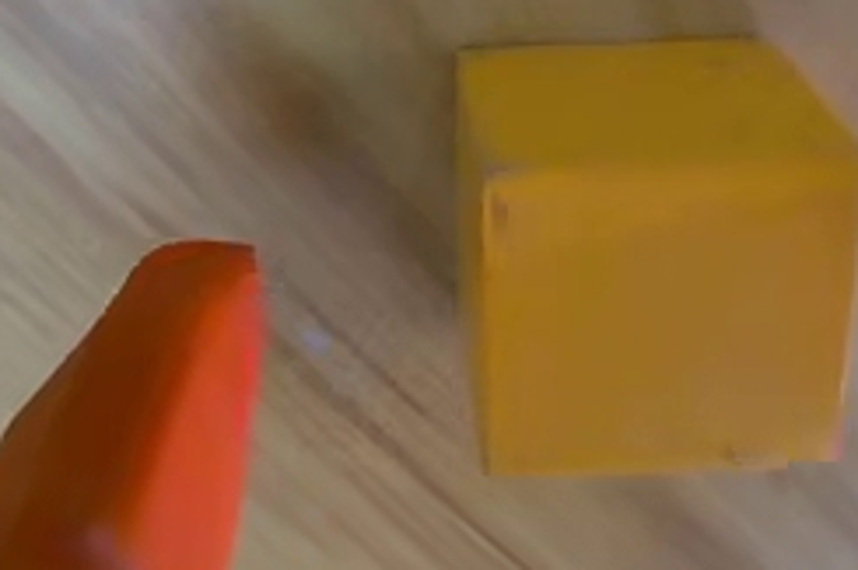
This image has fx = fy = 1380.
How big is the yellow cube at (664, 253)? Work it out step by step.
Physical size ≈ 5.1 cm
Edges: (659, 45), (670, 471)
Apparent size = √((670 − 659)² + (471 − 45)²) = 426 px
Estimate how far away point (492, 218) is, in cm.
13.5
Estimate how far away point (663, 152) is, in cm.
14.0
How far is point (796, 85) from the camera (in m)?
0.159
